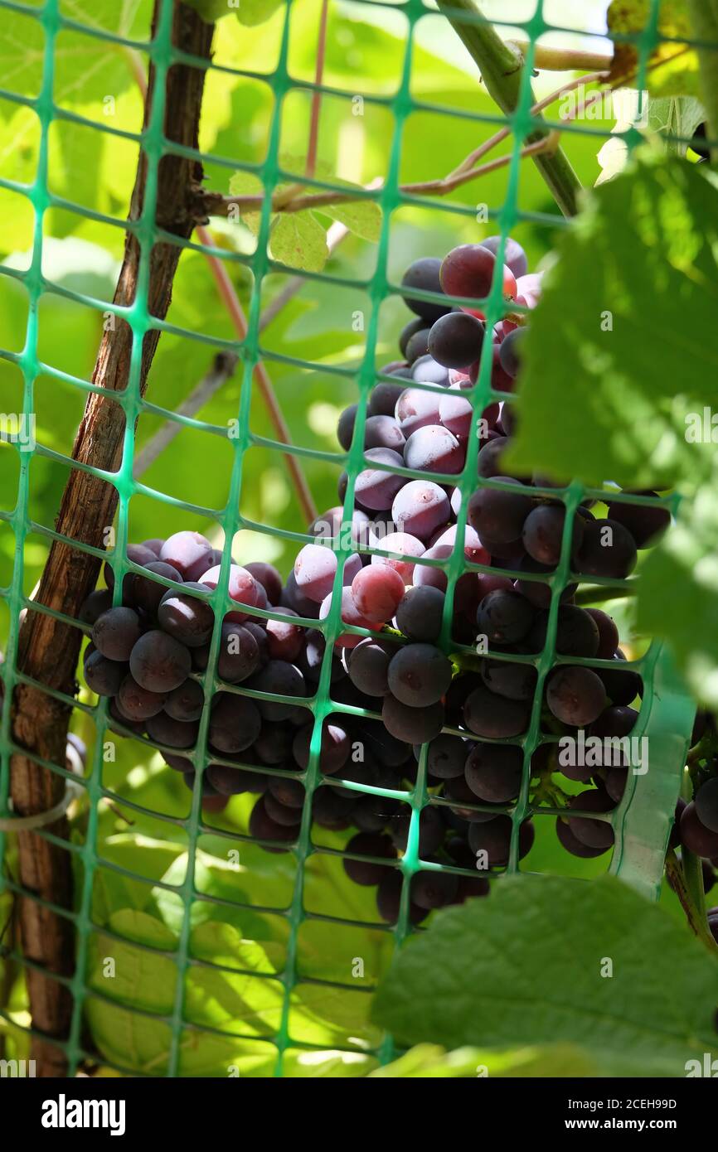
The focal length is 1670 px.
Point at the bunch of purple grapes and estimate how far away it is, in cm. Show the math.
Position in the image: (396, 625)
Edges: (281, 850), (540, 279)
Apparent size = sqrt((540 - 281)**2 + (850 - 279)**2) = 627 px
Real size ~ 18.1 cm
Depth = focal length * real size / apparent size = 1670 * 18.1 / 627 = 48.2 cm
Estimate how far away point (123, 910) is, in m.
0.557
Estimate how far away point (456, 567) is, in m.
0.455
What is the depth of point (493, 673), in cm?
46.4
